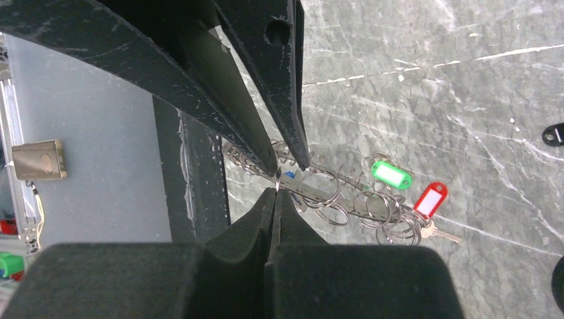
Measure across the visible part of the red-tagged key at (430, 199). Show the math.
True size ~ 4.3 cm
Endpoints: (421, 213), (442, 183)
Size in pixels = sqrt((442 - 421)**2 + (213 - 183)**2) = 37 px
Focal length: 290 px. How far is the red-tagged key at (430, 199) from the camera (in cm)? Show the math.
Depth = focal length * true size / size in pixels = 290 * 4.3 / 37 = 33.7 cm
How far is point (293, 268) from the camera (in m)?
0.031
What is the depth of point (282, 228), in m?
0.089
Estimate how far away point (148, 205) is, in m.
0.499
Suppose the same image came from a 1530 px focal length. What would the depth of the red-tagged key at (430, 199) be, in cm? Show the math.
Depth = focal length * true size / size in pixels = 1530 * 4.3 / 37 = 177.8 cm
